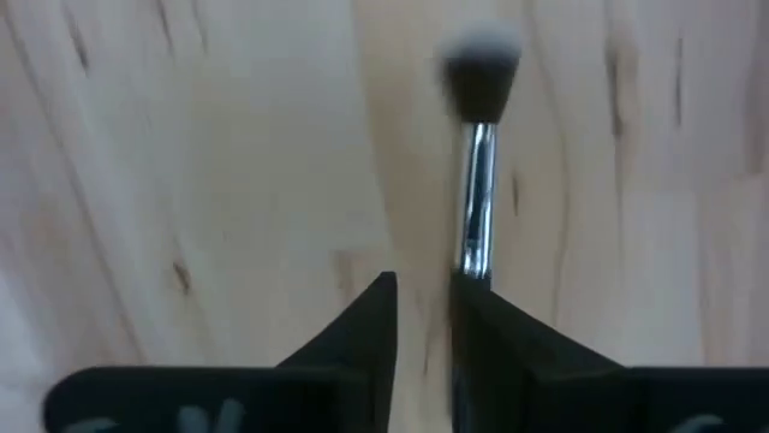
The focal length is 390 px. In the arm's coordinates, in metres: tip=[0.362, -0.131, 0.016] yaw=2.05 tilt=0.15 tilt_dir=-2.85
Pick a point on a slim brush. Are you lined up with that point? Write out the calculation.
Slim brush: pixel (480, 170)
Where the gripper would land: (414, 258)
Gap right in the picture ~ 0.020 m
Gap up in the picture ~ 0.030 m
Picture right, in the arm's axes = (cos(yaw), sin(yaw)) = (cos(2.05), sin(2.05)) = (-0.461, 0.887)
Picture up, in the arm's axes = (-sin(yaw), cos(yaw)) = (-0.887, -0.461)
Move = gap right * picture right + gap up * picture up = 0.020 * (-0.461, 0.887) + 0.030 * (-0.887, -0.461) = (-0.036, 0.004) m
Target = tip + move = (0.362, -0.131) + (-0.036, 0.004) = (0.326, -0.127) m
Length of the move = sqrt((-0.036)**2 + 0.004**2) = 0.036 m
Lined up (within 0.02 m)? 0.036 >= 0.02, so no
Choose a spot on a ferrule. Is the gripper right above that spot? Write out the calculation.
Ferrule: pixel (477, 245)
Where the gripper would land: (414, 258)
Gap right in the picture ~ 0.021 m
Gap up in the picture ~ 0.005 m
Picture right, in the arm's axes = (cos(yaw), sin(yaw)) = (cos(2.05), sin(2.05)) = (-0.461, 0.887)
Picture up, in the arm's axes = (-sin(yaw), cos(yaw)) = (-0.887, -0.461)
Move = gap right * picture right + gap up * picture up = 0.021 * (-0.461, 0.887) + 0.005 * (-0.887, -0.461) = (-0.014, 0.016) m
Target = tip + move = (0.362, -0.131) + (-0.014, 0.016) = (0.348, -0.115) m
Length of the move = sqrt((-0.014)**2 + 0.016**2) = 0.021 m
Lined up (within 0.02 m)? 0.021 >= 0.02, so no
